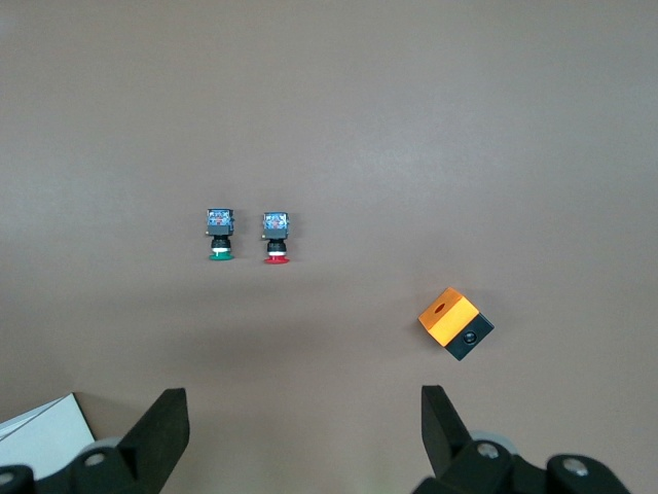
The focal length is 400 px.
Find the depth of pixel (15, 105). A rough figure will do. Use a full sentence. Answer: The estimated depth of pixel (15, 105) from the camera is 624 millimetres.
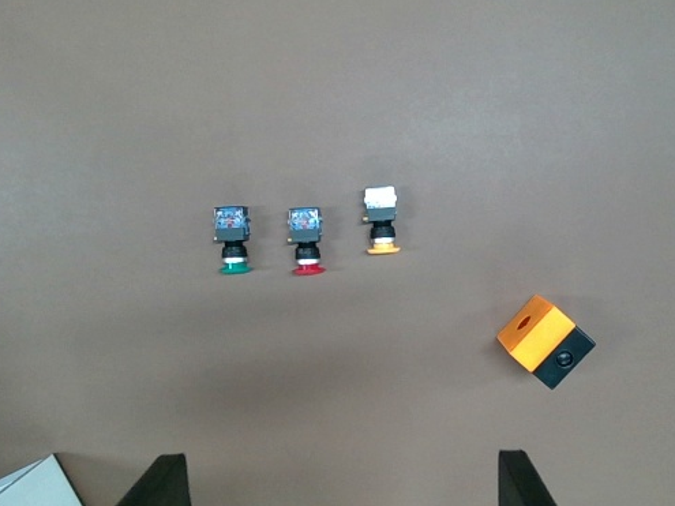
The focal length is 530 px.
Find the depth of pixel (657, 130). A rough figure will do. Use a full sentence. Answer: The estimated depth of pixel (657, 130) from the camera is 595 millimetres.
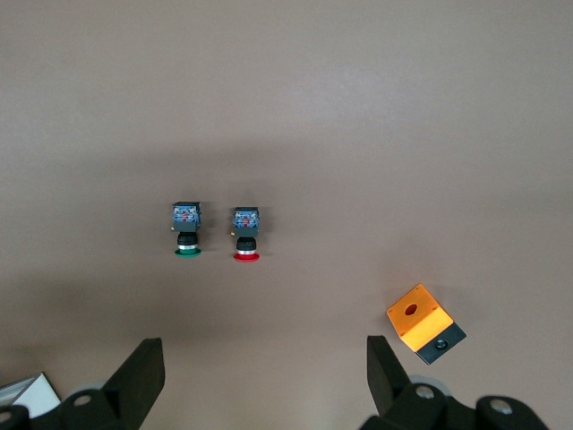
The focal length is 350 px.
Find the depth of pixel (437, 406). A rough figure will do. Use a full sentence. Answer: The estimated depth of pixel (437, 406) from the camera is 98 millimetres.
